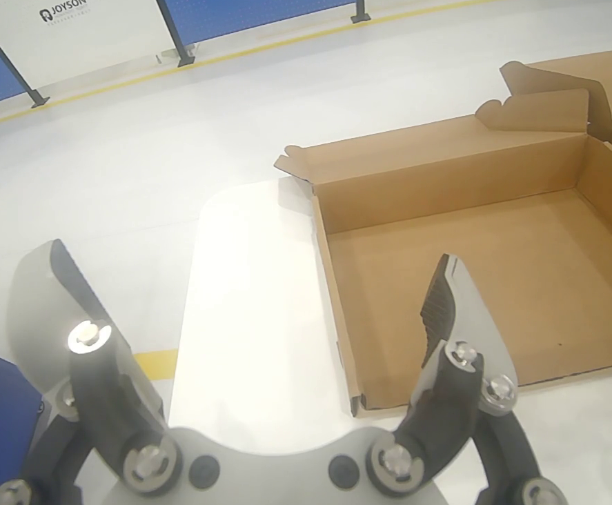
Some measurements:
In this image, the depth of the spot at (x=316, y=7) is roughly 251.9 cm.
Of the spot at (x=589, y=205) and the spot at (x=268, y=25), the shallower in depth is the spot at (x=589, y=205).
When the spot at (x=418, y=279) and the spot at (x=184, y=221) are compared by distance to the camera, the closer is the spot at (x=418, y=279).
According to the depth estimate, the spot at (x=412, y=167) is 37.0 cm from the camera.
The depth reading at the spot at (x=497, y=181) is 39.2 cm.
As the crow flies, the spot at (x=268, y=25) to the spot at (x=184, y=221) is 207.2 cm.
